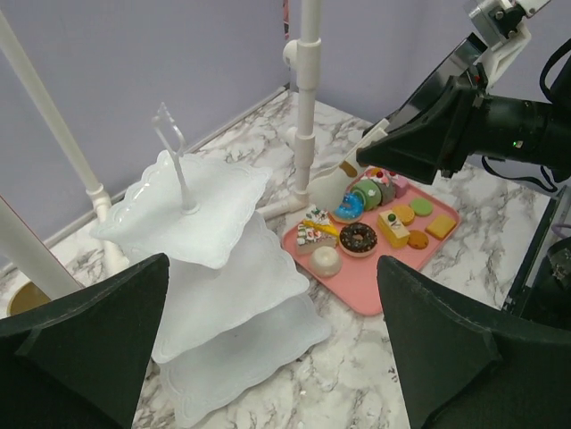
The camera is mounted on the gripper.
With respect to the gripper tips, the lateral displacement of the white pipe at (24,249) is 19.7 cm left.
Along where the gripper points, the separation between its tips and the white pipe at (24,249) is 7.2 cm.
